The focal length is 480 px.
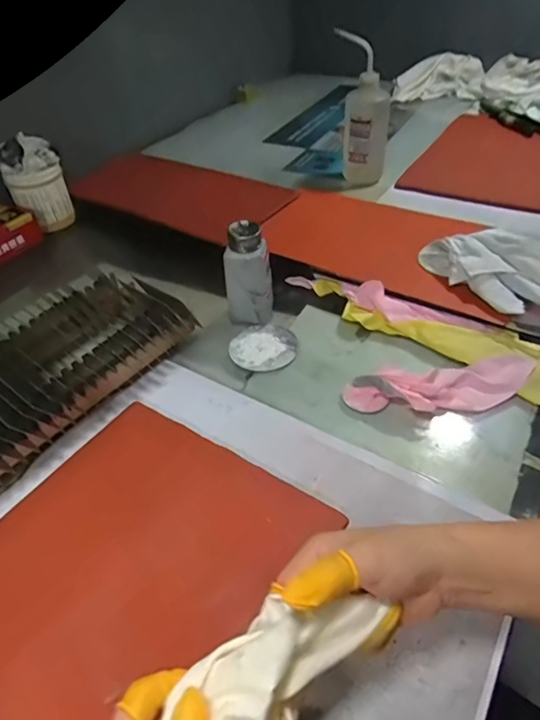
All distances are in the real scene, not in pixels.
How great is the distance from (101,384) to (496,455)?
486mm

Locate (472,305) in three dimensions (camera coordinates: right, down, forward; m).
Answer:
(0.246, -0.066, 0.588)

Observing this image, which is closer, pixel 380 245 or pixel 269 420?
pixel 269 420

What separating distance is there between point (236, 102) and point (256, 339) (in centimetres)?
97.2

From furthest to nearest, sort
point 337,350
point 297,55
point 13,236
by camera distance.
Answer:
point 297,55 → point 13,236 → point 337,350

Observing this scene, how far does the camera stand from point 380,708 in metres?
0.328

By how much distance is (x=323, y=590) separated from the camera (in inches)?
9.76

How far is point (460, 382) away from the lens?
53.8cm

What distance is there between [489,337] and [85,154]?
1178mm

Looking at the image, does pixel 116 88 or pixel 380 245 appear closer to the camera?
pixel 380 245

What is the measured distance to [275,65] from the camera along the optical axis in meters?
1.656

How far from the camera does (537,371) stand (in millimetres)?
538

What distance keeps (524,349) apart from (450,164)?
0.955m

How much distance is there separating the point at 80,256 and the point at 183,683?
0.779 m

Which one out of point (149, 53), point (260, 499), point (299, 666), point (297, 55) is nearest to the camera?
point (299, 666)

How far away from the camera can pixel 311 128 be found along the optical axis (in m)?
1.141

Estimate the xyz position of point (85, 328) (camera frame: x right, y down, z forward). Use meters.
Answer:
(-0.243, -0.042, 0.638)

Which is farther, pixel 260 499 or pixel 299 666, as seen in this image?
pixel 260 499

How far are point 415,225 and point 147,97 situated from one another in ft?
2.811

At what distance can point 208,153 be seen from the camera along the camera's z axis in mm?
1288

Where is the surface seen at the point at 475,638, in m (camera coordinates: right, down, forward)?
(0.151, 0.205, 0.355)

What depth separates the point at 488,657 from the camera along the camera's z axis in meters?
0.344

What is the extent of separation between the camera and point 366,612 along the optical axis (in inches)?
10.99
